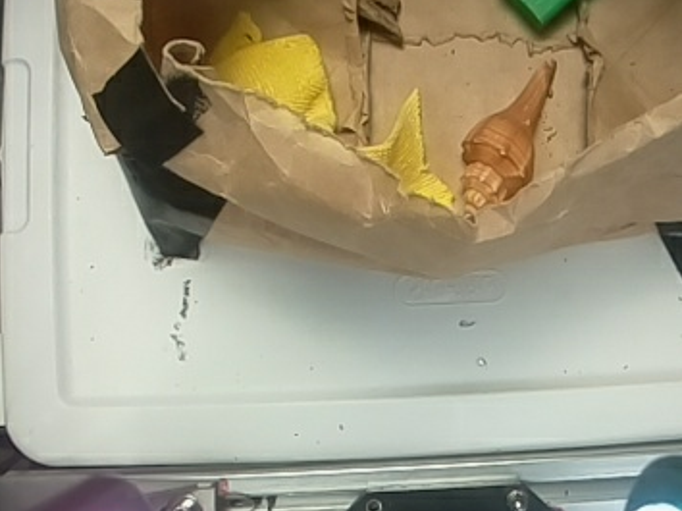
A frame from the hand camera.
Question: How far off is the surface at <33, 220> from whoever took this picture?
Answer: about 0.300 m

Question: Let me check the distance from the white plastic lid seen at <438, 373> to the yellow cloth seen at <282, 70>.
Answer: about 0.148 m

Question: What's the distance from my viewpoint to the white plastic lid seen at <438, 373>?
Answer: about 0.277 m

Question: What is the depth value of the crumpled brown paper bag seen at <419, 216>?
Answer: about 0.157 m

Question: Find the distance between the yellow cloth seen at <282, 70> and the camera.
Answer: about 0.280 m

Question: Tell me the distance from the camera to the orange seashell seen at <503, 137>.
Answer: about 0.269 m

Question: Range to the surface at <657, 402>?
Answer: about 0.268 m

